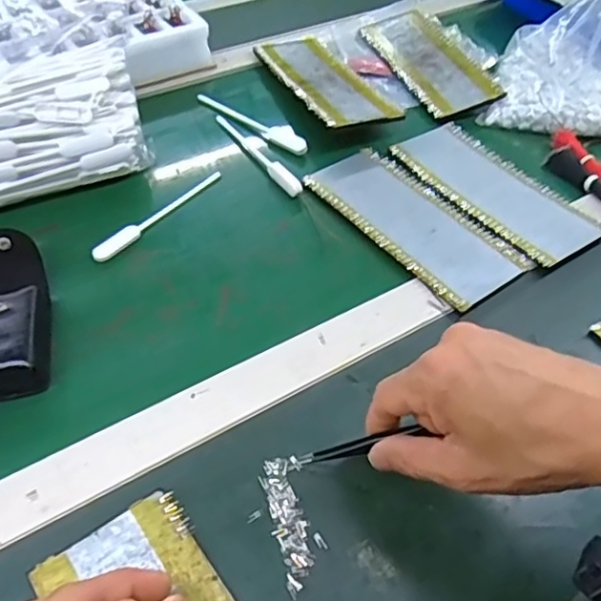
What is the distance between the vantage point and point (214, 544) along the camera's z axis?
1.128 feet

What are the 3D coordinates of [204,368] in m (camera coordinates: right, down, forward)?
(-0.068, 0.048, 0.433)

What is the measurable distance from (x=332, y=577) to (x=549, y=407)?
15.5 cm

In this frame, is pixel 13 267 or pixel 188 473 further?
pixel 13 267

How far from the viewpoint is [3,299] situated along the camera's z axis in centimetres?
42.3

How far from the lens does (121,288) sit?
479 mm

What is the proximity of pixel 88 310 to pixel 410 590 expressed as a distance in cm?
29.7

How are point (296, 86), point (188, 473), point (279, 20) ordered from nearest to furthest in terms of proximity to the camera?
1. point (188, 473)
2. point (296, 86)
3. point (279, 20)

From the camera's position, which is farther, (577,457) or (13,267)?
(13,267)

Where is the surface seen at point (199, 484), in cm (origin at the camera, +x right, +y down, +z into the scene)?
(-6.1, 11.1, 36.7)

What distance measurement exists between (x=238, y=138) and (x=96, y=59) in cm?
15.0

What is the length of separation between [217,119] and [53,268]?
24.4 cm

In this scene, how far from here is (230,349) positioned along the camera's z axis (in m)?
0.444

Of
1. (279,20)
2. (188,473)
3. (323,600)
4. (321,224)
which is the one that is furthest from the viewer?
(279,20)

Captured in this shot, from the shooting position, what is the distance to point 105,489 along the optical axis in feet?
1.207

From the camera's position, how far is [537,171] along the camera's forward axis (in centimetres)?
60.5

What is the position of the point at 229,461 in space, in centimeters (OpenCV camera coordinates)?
(-4.4, 10.0, 38.0)

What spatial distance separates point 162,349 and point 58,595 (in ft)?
0.668

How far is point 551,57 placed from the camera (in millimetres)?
659

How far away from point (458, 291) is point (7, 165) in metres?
0.380

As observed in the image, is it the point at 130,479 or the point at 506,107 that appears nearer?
the point at 130,479

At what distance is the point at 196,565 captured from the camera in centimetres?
33.5

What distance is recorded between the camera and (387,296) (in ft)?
1.569
